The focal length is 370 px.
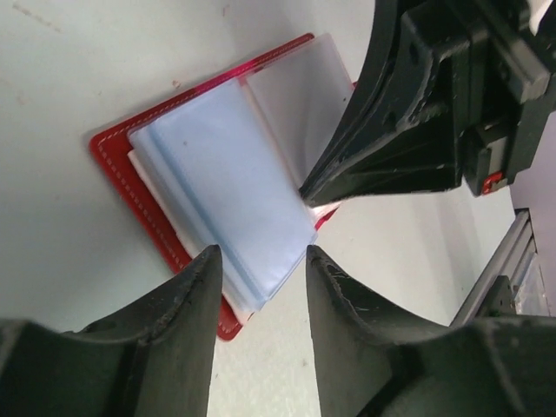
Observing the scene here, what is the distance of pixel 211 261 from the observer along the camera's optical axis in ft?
0.407

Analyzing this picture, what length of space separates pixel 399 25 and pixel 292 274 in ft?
0.440

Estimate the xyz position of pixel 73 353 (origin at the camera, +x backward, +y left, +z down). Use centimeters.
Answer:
(-4.1, 2.3, 1.6)

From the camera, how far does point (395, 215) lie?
1.006 ft

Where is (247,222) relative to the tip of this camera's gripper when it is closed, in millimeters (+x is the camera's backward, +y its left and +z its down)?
(-30, 9, -11)

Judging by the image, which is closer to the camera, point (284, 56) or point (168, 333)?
point (168, 333)

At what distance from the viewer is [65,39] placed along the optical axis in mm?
138

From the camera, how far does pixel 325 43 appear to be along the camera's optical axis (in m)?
0.262

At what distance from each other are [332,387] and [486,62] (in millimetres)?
109

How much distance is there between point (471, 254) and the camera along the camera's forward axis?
419mm

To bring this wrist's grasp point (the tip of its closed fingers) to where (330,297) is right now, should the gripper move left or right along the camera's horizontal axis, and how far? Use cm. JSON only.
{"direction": "right", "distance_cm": 1.9}

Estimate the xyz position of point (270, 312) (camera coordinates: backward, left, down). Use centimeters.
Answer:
(-19.6, 0.4, 5.5)

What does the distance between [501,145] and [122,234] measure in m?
0.154

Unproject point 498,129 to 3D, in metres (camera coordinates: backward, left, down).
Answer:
(-0.146, -0.085, -0.030)

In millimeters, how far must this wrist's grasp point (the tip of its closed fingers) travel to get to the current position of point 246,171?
52

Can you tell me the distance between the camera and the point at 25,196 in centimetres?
12.3

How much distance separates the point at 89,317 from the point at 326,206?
0.142 m

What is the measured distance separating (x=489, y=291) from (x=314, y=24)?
36.1cm

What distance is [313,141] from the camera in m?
0.235

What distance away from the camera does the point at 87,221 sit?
0.446ft

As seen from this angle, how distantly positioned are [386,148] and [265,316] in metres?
0.103

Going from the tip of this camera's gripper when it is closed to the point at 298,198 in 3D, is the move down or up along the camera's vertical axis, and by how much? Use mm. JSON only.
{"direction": "up", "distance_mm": 24}

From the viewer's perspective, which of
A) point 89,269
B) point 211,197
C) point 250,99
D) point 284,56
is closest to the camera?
point 89,269

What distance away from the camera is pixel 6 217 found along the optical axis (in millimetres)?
118

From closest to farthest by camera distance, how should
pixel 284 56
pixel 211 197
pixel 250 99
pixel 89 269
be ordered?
pixel 89 269 < pixel 211 197 < pixel 250 99 < pixel 284 56

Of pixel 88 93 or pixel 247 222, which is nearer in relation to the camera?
pixel 88 93
